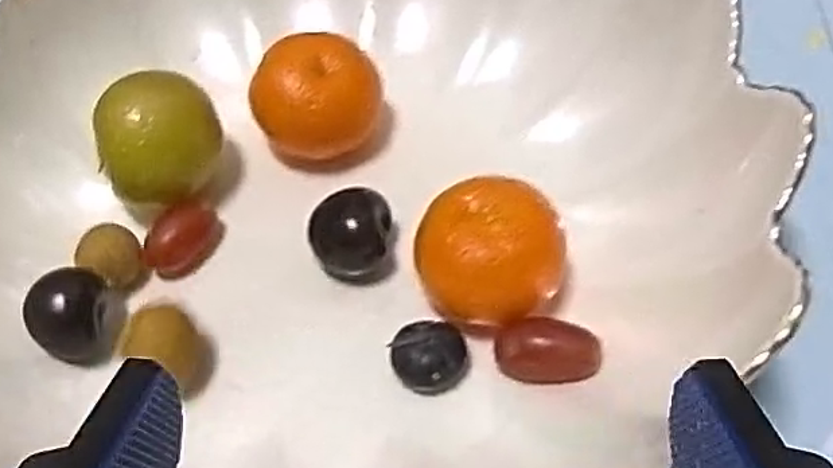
If every pixel's x were replaced by width minus x, which side would the scalloped bowl seen at 726,82 land on, left or right?
left
If I add a logo on one half, which half keeps it off the part of the scalloped bowl seen at 726,82, right or left?
left
